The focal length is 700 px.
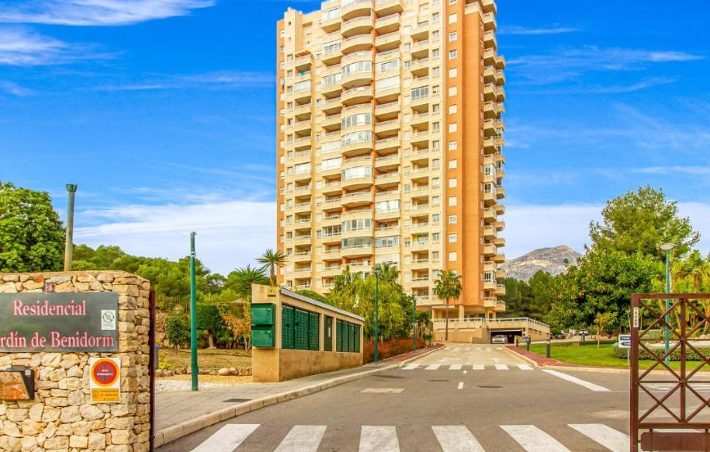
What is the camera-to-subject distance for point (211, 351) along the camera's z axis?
43.0m

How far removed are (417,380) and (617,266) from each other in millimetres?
33289

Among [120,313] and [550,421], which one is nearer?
[120,313]

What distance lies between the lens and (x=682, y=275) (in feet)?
170

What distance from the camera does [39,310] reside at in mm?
8518

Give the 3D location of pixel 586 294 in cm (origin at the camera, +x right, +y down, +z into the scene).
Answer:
(1803, 536, 5448)

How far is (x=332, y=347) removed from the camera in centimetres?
3135

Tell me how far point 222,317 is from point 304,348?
21565mm

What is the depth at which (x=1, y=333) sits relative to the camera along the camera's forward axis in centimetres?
855

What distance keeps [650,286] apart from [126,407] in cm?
5212

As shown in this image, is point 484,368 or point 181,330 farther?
point 181,330

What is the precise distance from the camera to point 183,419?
1216 centimetres

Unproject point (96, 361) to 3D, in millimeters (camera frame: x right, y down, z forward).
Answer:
(-3111, 1632, 8448)

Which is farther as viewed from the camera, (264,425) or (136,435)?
(264,425)

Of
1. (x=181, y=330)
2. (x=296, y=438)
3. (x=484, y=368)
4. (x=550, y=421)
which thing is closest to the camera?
(x=296, y=438)

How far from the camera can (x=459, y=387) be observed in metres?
22.0

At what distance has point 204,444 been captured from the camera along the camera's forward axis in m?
10.6

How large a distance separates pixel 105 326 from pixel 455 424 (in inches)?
275

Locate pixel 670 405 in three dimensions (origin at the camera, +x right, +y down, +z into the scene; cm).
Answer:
(702, 401, 1559)

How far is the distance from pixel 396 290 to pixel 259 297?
40856mm

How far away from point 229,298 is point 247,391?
57.1 meters

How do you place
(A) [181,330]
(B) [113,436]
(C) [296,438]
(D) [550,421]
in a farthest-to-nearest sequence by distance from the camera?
1. (A) [181,330]
2. (D) [550,421]
3. (C) [296,438]
4. (B) [113,436]

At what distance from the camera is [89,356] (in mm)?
8464
